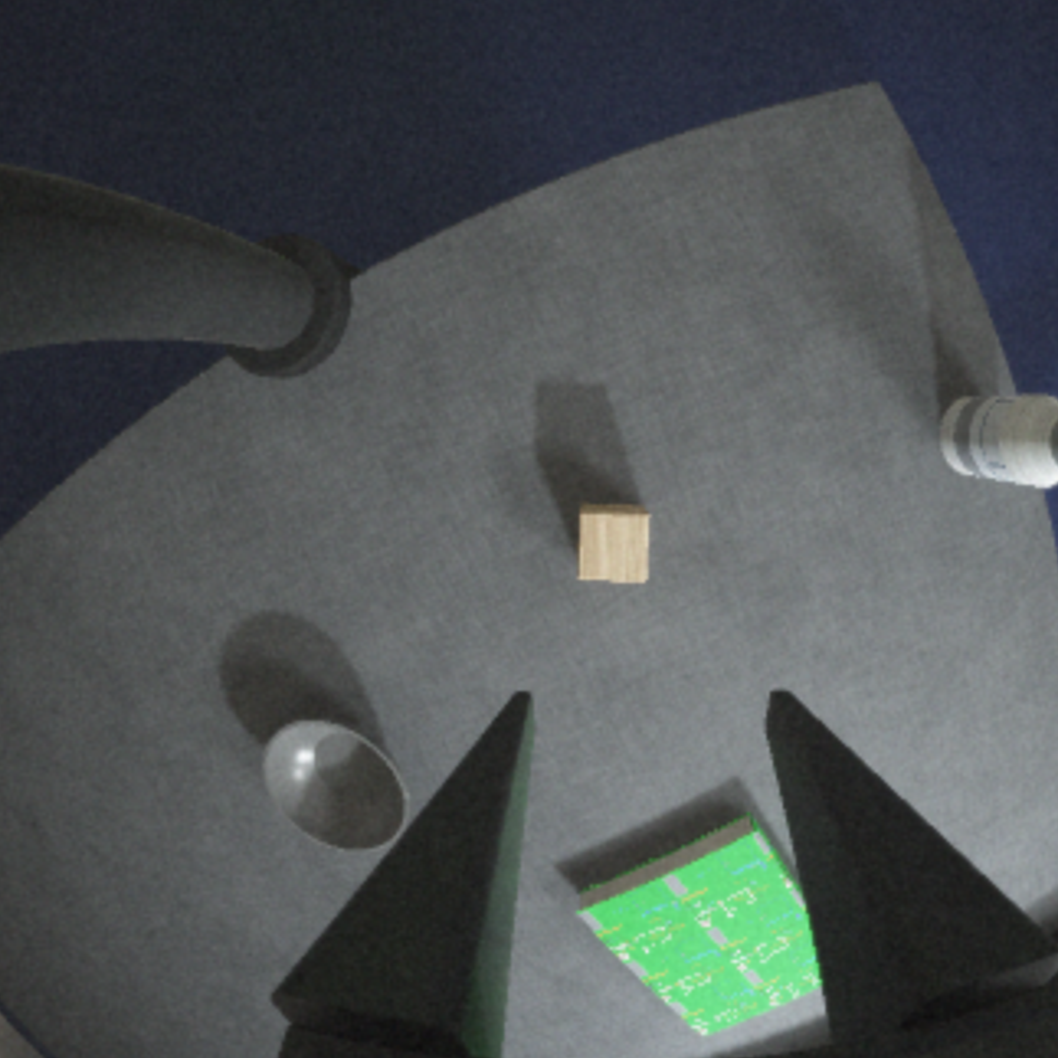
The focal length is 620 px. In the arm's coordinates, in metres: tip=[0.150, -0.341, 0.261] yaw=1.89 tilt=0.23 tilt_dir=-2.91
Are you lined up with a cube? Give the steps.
Cube: at (614, 542)
Where the gripper would land: (616, 533)
Error right in the picture ≈ -0.001 m
Error up in the picture ≈ -0.004 m
Picture right, in the arm's axes = (cos(yaw), sin(yaw)) = (cos(1.89), sin(1.89)) = (-0.314, 0.949)
Picture up, in the arm's axes = (-sin(yaw), cos(yaw)) = (-0.949, -0.314)
Move = error right * picture right + error up * picture up = -0.001 * (-0.314, 0.949) + (-0.004) * (-0.949, -0.314) = (0.004, 0.000) m
Target = tip + move = (0.150, -0.341) + (0.004, 0.000) = (0.154, -0.341) m
Distance to move = sqrt(0.004^2 + 0.000^2) = 0.004 m
Lined up (within 0.02 m)? 0.004 < 0.02, so yes
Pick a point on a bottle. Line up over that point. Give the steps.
Bottle: at (1020, 440)
Where the gripper would land: (616, 533)
Error right in the picture ≈ 0.214 m
Error up in the picture ≈ 0.058 m
Picture right, in the arm's axes = (cos(yaw), sin(yaw)) = (cos(1.89), sin(1.89)) = (-0.314, 0.949)
Picture up, in the arm's axes = (-sin(yaw), cos(yaw)) = (-0.949, -0.314)
Move = error right * picture right + error up * picture up = 0.214 * (-0.314, 0.949) + 0.058 * (-0.949, -0.314) = (-0.122, 0.185) m
Target = tip + move = (0.150, -0.341) + (-0.122, 0.185) = (0.028, -0.156) m
Distance to move = sqrt((-0.122)^2 + 0.185^2) = 0.222 m
Lined up already (within 0.02 m)? 0.222 >= 0.02, so no
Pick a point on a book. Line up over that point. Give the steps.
Book: at (709, 928)
Where the gripper would land: (616, 533)
Error right in the picture ≈ 0.071 m
Error up in the picture ≈ -0.304 m
Picture right, in the arm's axes = (cos(yaw), sin(yaw)) = (cos(1.89), sin(1.89)) = (-0.314, 0.949)
Picture up, in the arm's axes = (-sin(yaw), cos(yaw)) = (-0.949, -0.314)
Move = error right * picture right + error up * picture up = 0.071 * (-0.314, 0.949) + (-0.304) * (-0.949, -0.314) = (0.266, 0.163) m
Target = tip + move = (0.150, -0.341) + (0.266, 0.163) = (0.416, -0.178) m
Distance to move = sqrt(0.266^2 + 0.163^2) = 0.312 m
Lined up already (within 0.02 m)? 0.312 >= 0.02, so no
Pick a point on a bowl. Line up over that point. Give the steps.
Bowl: at (335, 784)
Where the gripper would land: (616, 533)
Error right in the picture ≈ -0.198 m
Error up in the picture ≈ -0.189 m
Picture right, in the arm's axes = (cos(yaw), sin(yaw)) = (cos(1.89), sin(1.89)) = (-0.314, 0.949)
Picture up, in the arm's axes = (-sin(yaw), cos(yaw)) = (-0.949, -0.314)
Move = error right * picture right + error up * picture up = -0.198 * (-0.314, 0.949) + (-0.189) * (-0.949, -0.314) = (0.242, -0.129) m
Target = tip + move = (0.150, -0.341) + (0.242, -0.129) = (0.392, -0.470) m
Distance to move = sqrt(0.242^2 + (-0.129)^2) = 0.274 m
Lined up already (within 0.02 m)? 0.274 >= 0.02, so no
